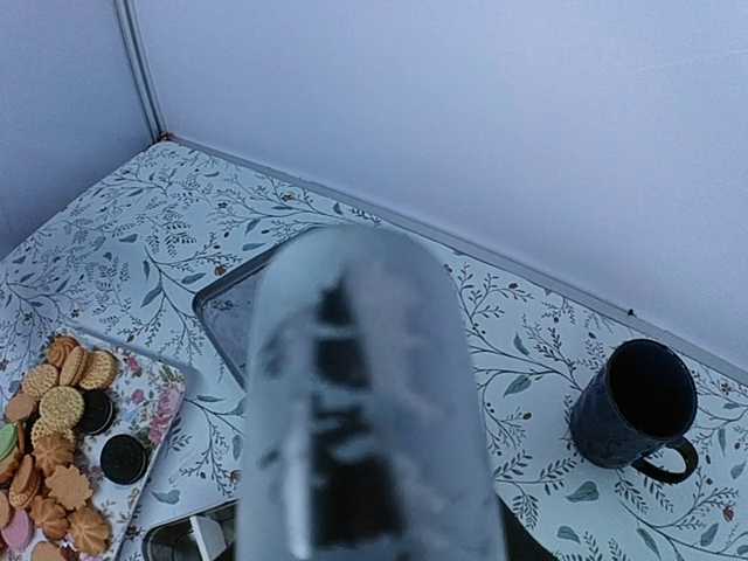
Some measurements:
Which way should the dark mug slide to get farther from the centre of the photo, left or right?
A: right B: left
-> A
If this image were projected onto a see-through screen, is the floral tray @ (146, 390) on the left or right for viewers behind the screen?
A: right B: left
-> A
